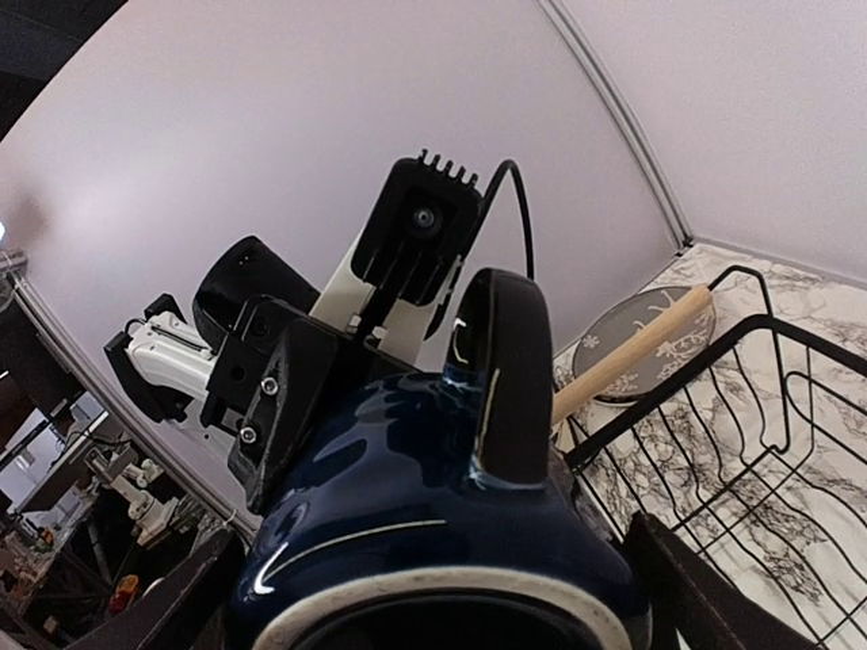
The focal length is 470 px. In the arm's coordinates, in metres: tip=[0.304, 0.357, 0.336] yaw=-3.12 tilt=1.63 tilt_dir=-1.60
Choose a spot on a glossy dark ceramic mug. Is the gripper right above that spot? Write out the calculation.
Glossy dark ceramic mug: at (423, 527)
Going straight down, the gripper lands at: (427, 558)
Gap right in the image ≈ 0.018 m
Gap up in the image ≈ -0.021 m, ignoring height (the point only appears above the landing spot because of the viewpoint)
Image right, in the arm's axes = (cos(yaw), sin(yaw)) = (cos(-3.12), sin(-3.12)) = (-1.000, -0.022)
Image up, in the arm's axes = (-sin(yaw), cos(yaw)) = (0.022, -1.000)
Move = gap right · image right + gap up · image up = 0.018 · (-1.000, -0.022) + (-0.021) · (0.022, -1.000) = (-0.018, 0.021) m
Target = tip + move = (0.304, 0.357) + (-0.018, 0.021) = (0.286, 0.378) m
Distance to move = √((-0.018)² + 0.021²) = 0.028 m
Lined up (within 0.02 m)? 0.028 ≥ 0.02, so no
